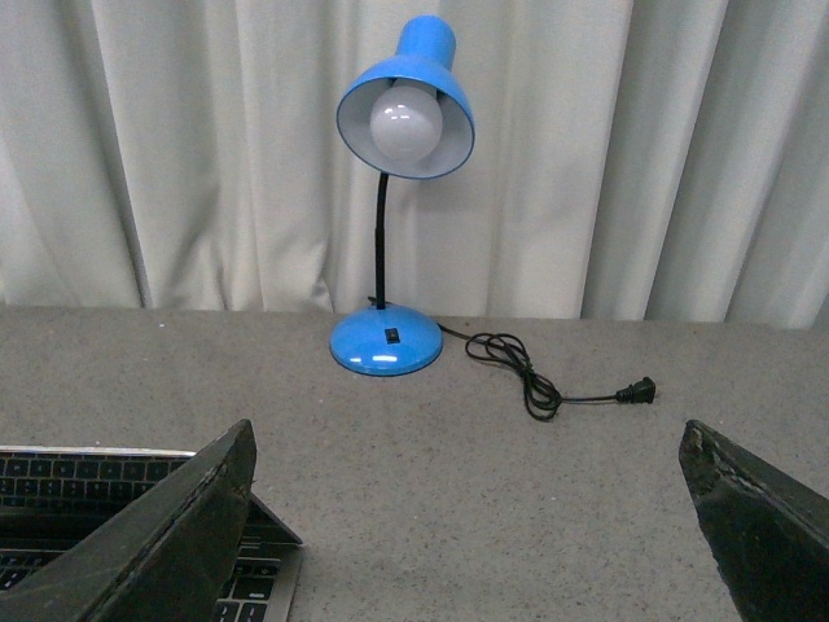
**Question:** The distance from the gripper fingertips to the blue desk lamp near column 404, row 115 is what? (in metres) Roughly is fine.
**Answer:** 0.36

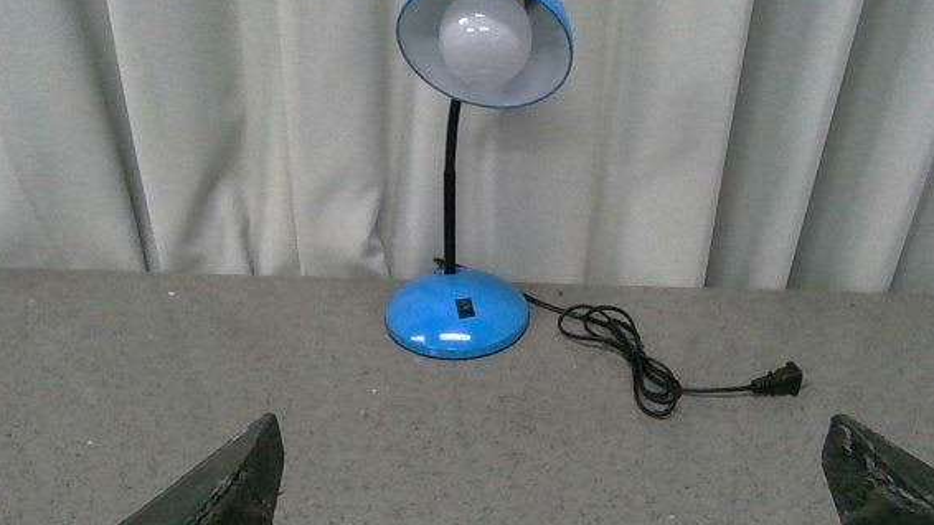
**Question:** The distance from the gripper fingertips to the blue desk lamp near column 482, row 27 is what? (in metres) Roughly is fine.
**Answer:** 0.35

